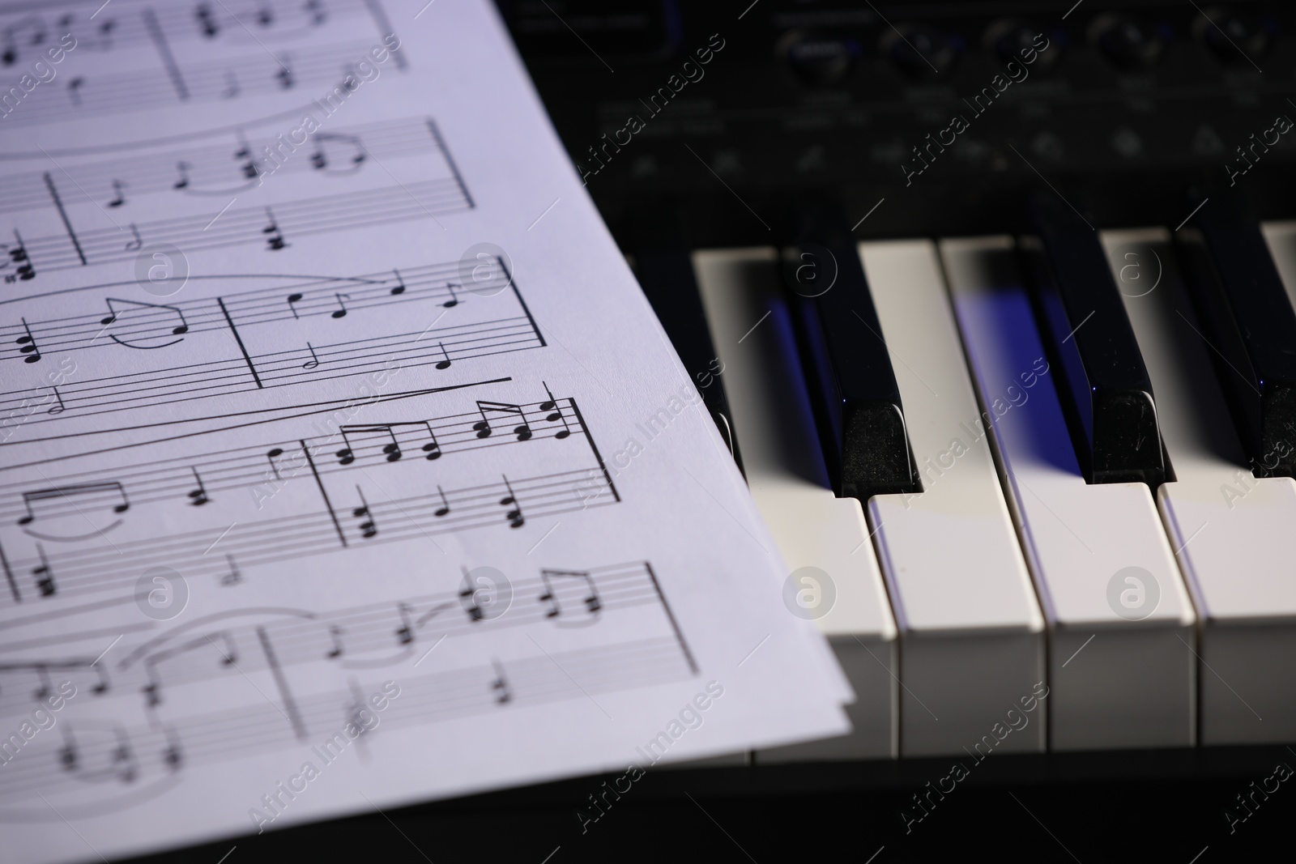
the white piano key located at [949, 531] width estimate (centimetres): 2.2
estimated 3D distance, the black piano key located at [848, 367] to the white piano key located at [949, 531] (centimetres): 3.5
